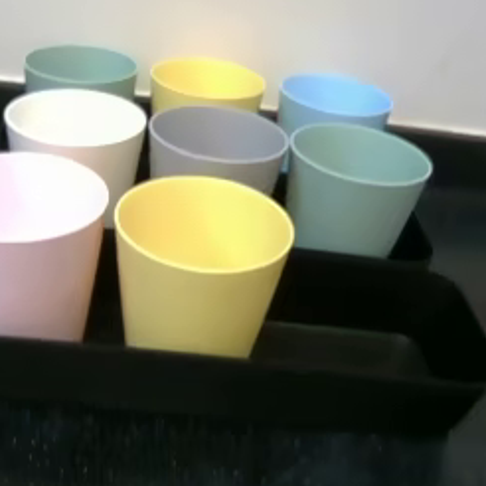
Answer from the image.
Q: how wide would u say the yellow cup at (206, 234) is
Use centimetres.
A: 6.8 cm
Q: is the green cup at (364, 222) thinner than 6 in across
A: yes
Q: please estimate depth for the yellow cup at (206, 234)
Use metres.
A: 0.315 m
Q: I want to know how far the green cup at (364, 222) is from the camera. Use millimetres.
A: 346 mm
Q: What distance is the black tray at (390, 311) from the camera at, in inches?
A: 14.0 in
